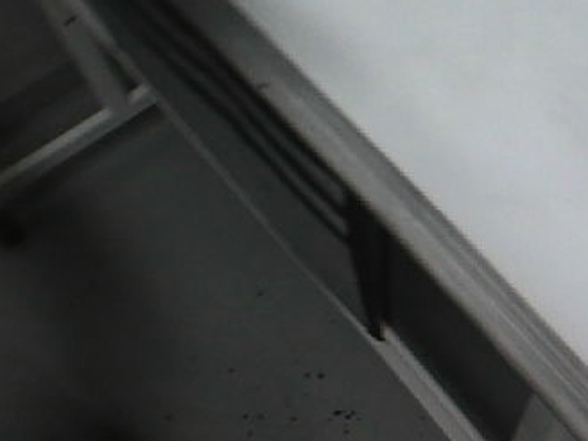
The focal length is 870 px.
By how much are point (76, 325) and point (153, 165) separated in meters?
0.259

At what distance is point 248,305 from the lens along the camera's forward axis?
47.36 inches

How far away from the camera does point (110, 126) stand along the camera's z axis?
1.326 meters

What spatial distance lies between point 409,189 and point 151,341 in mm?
932

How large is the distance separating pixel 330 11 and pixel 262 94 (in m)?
0.045

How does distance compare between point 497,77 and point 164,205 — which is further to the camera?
point 164,205

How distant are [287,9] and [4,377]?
98.9cm

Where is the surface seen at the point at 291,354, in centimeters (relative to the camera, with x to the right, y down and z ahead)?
(-0.4, 17.7, 116.2)

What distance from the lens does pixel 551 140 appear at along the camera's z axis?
270 mm

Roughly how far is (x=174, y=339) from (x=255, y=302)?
0.388ft

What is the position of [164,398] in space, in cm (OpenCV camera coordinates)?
(-16.9, 23.4, 115.8)

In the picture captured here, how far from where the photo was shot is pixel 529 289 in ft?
0.930

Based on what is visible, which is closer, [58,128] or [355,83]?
[355,83]

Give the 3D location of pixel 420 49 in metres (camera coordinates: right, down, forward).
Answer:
(0.043, -0.058, 0.300)

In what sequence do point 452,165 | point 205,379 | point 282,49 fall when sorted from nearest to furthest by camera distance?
point 452,165, point 282,49, point 205,379

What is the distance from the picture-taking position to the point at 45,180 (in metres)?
1.336

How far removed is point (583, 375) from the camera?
27.4cm

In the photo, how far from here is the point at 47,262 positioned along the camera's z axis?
4.183ft

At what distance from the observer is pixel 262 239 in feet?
4.084

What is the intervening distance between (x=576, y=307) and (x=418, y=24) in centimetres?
10.8

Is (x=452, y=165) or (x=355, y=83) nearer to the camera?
(x=452, y=165)

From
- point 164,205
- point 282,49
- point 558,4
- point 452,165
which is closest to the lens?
point 558,4

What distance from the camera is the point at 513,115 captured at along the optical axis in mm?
278
